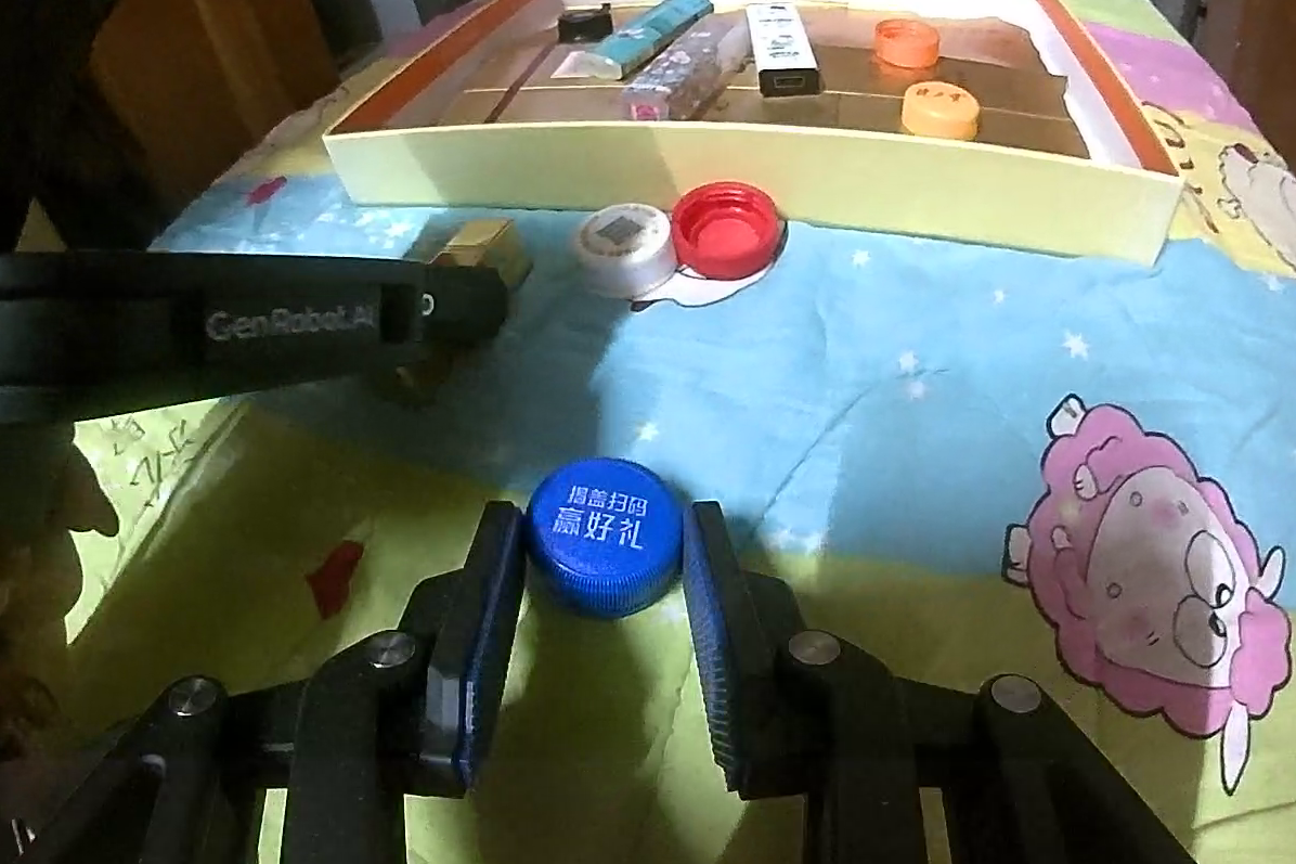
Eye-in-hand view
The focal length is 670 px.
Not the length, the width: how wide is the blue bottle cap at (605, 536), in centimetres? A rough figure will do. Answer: 3
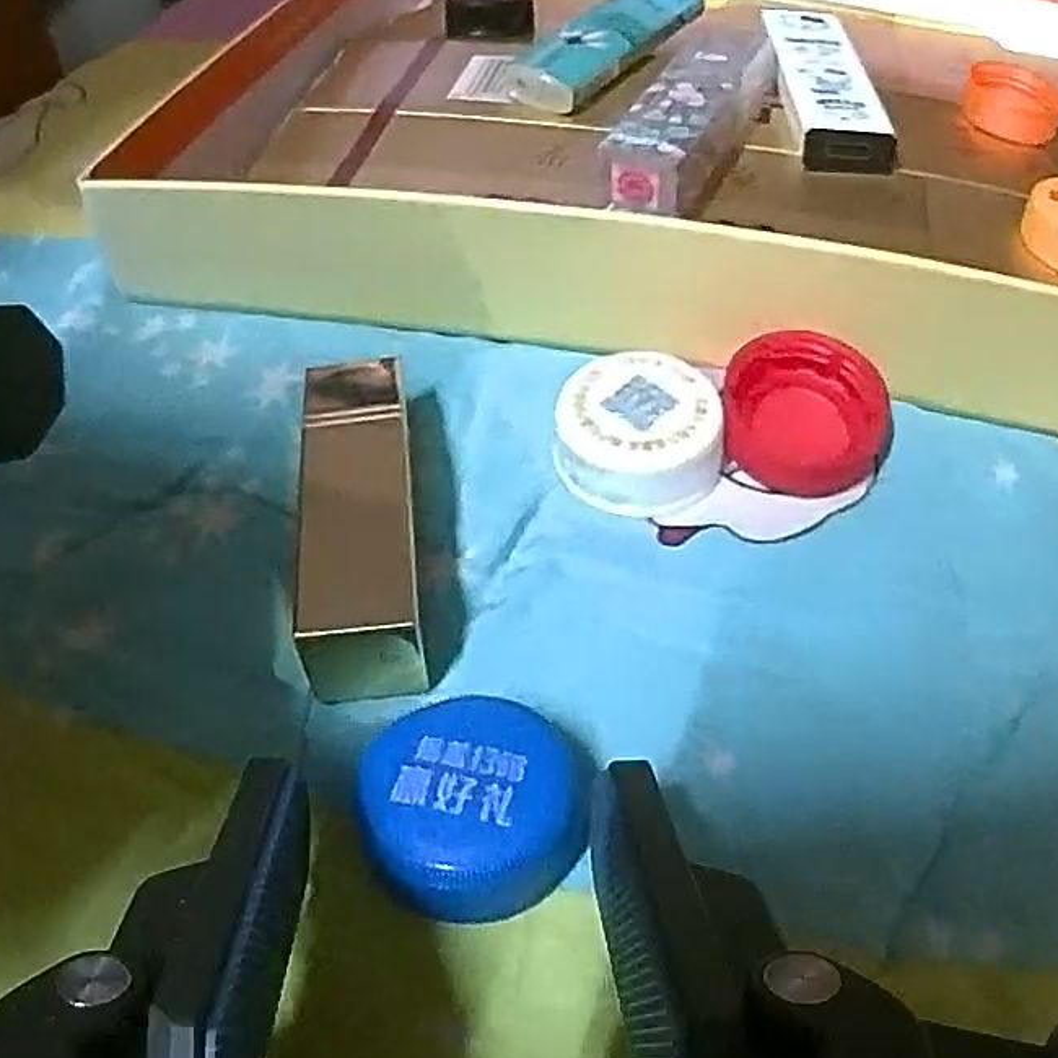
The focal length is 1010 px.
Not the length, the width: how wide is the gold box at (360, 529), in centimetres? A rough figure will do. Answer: 2
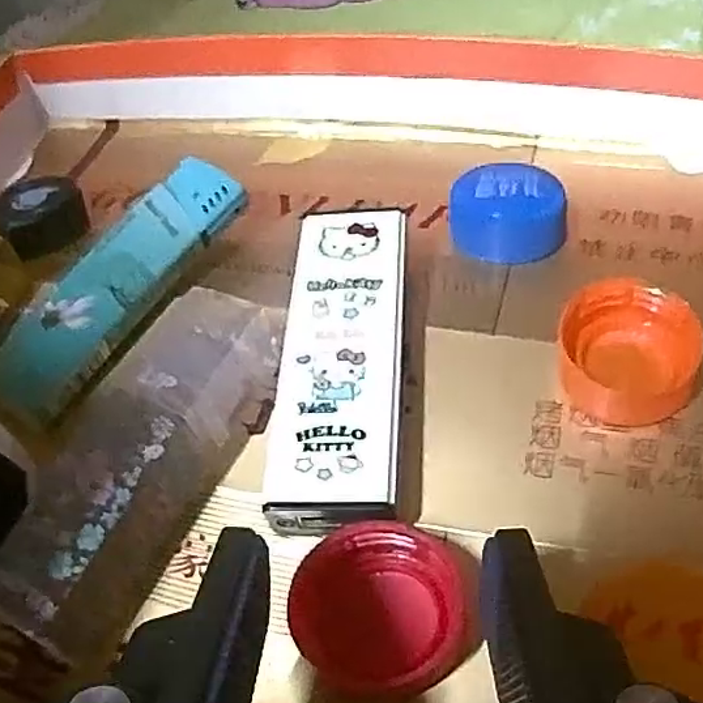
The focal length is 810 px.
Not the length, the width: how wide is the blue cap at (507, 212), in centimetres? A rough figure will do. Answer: 3
